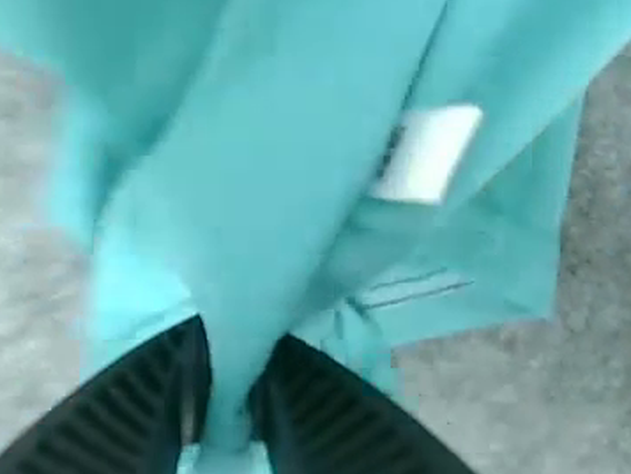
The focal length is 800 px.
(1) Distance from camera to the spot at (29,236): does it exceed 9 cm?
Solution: Yes.
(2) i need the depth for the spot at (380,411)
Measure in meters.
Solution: The spot at (380,411) sits about 0.107 m away.
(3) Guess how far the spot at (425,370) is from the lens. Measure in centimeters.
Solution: Close to 20.4 cm.
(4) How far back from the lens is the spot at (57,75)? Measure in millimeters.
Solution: The camera is 182 mm from the spot at (57,75).
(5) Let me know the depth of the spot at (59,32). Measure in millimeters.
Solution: Maybe 174 mm.
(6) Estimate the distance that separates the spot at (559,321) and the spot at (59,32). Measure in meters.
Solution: Somewhere around 0.136 m.
